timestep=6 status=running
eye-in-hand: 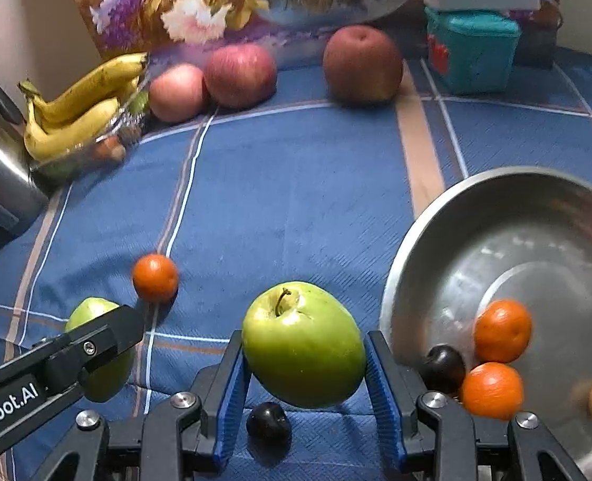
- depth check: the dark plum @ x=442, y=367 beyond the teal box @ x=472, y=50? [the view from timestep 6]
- No
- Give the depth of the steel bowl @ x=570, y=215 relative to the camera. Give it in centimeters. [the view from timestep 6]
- Around 17.6 cm
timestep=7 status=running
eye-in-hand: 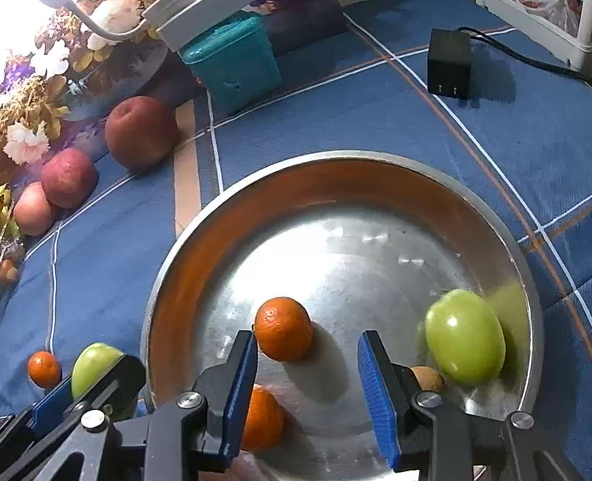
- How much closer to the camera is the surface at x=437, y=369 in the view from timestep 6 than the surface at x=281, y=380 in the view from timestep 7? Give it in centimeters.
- 3.4 cm
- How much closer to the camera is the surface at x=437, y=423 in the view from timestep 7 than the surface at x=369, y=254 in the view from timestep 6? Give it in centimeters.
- 14.7 cm
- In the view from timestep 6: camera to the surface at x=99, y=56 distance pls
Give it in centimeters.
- Around 33.3 cm
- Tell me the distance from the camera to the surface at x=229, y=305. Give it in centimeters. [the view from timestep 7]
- Around 21.6 cm
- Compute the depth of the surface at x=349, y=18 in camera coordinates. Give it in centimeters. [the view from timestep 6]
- Around 29.4 cm
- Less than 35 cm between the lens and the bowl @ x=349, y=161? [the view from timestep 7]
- Yes
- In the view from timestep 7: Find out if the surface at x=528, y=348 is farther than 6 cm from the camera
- Yes
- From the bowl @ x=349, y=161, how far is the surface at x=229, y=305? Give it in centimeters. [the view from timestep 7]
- Around 12.5 cm
